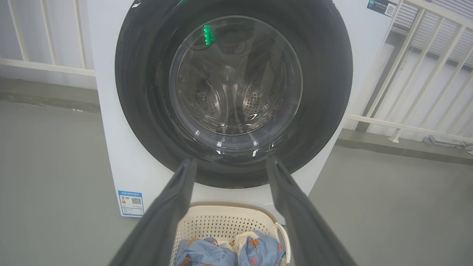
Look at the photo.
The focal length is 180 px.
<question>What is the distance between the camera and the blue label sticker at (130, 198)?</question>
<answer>~21.4 inches.</answer>
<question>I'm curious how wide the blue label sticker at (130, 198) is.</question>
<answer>~2.7 inches.</answer>
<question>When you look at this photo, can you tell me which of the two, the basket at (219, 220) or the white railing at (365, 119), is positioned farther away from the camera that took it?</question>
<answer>The white railing.</answer>
